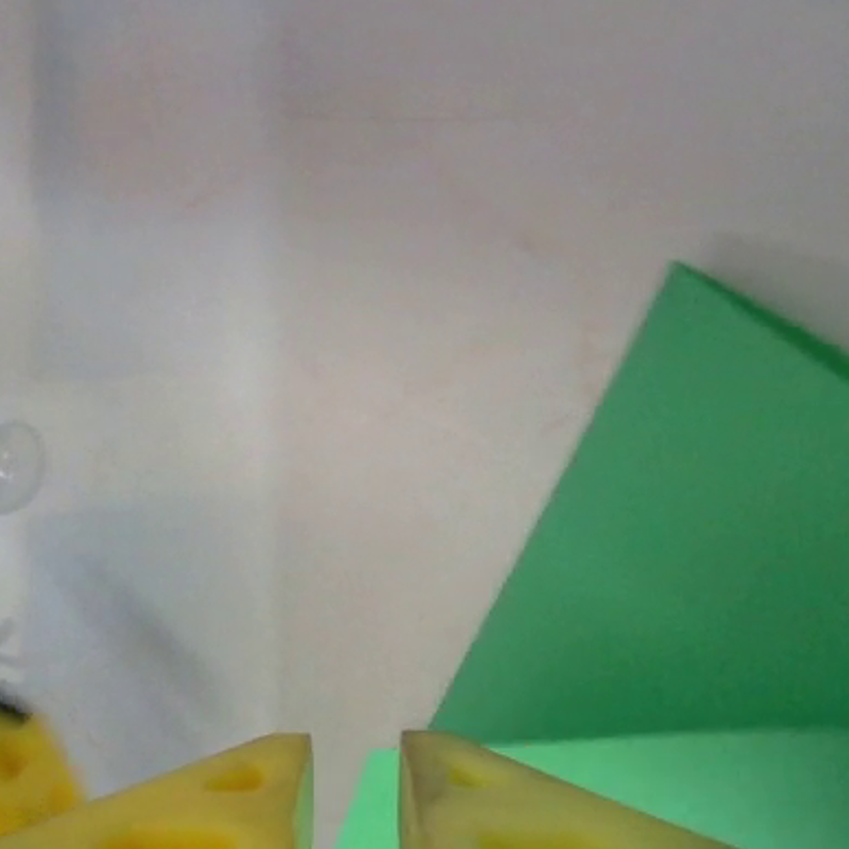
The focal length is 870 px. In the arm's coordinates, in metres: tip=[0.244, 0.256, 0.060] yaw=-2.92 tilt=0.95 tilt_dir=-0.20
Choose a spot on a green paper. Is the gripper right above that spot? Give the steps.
Green paper: pixel (788, 578)
Going straight down, the gripper lands at: (638, 670)
Offset right in the image ≈ 0.020 m
Offset up in the image ≈ 0.018 m
Image right, in the arm's axes = (cos(yaw), sin(yaw)) = (cos(-2.92), sin(-2.92)) = (-0.976, -0.220)
Image up, in the arm's axes = (-sin(yaw), cos(yaw)) = (0.220, -0.976)
Move = offset right × image right + offset up × image up = 0.020 × (-0.976, -0.220) + 0.018 × (0.220, -0.976) = (-0.016, -0.022) m
Target = tip + move = (0.244, 0.256) + (-0.016, -0.022) = (0.228, 0.234) m
Length of the move = √((-0.016)² + (-0.022)²) = 0.027 m
Lined up (within 0.02 m)? 0.027 ≥ 0.02, so no
